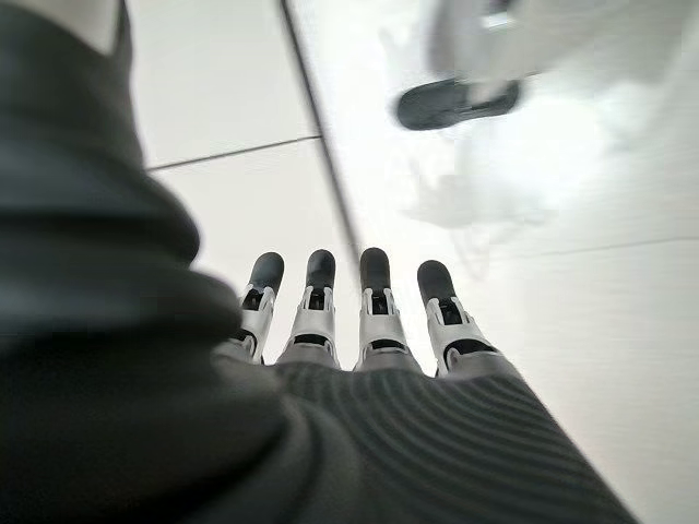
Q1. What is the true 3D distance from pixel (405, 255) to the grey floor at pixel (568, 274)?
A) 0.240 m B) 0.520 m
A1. A)

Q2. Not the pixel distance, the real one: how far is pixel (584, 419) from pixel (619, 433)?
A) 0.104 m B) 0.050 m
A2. B)

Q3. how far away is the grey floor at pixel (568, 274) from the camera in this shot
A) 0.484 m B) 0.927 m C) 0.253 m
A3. A)

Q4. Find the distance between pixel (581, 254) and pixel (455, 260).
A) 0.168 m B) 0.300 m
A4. A)

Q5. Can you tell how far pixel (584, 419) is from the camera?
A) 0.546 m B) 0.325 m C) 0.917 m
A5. A)

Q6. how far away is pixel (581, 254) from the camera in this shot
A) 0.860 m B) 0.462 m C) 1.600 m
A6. B)

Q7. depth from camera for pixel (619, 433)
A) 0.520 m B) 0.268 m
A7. A)

